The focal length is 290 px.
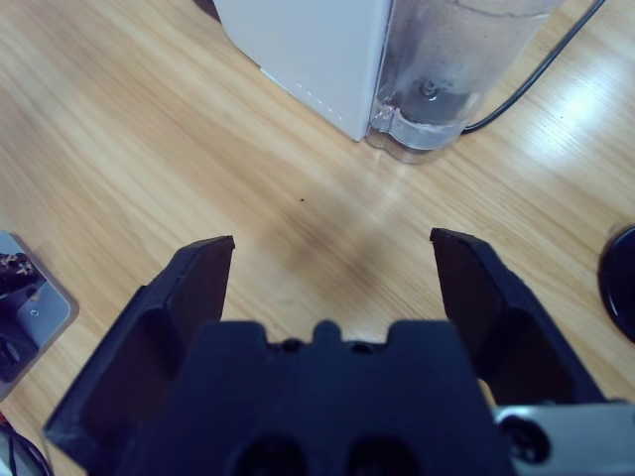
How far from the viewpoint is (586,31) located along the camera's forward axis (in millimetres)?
295

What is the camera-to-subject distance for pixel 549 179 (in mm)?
264

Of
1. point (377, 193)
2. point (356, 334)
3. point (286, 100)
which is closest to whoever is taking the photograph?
point (356, 334)

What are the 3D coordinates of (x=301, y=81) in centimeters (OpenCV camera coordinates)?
(-2.1, -14.8, 25.6)

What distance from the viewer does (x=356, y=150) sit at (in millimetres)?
273

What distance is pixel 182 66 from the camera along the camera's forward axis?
11.58 inches

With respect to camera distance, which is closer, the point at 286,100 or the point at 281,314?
the point at 281,314

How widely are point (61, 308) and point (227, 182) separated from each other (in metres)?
0.172

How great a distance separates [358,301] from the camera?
0.246 metres

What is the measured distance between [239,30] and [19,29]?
0.288 metres

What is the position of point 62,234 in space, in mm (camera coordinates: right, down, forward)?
(-237, -16, 261)

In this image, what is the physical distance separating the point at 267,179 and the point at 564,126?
284 mm

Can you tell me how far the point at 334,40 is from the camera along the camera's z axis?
0.188 meters

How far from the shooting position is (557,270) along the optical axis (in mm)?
249

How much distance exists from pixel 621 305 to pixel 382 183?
0.221m

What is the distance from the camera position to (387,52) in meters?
0.181

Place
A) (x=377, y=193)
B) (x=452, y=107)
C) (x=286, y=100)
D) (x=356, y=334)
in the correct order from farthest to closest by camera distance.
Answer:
(x=286, y=100), (x=377, y=193), (x=356, y=334), (x=452, y=107)

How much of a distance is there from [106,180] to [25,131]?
4.43 inches

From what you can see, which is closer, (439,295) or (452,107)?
(452,107)

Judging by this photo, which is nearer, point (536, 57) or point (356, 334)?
point (356, 334)

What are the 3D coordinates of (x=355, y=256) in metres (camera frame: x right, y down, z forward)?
(0.026, 0.004, 0.254)

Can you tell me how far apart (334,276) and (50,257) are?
0.253m

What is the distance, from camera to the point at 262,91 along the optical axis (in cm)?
28.7
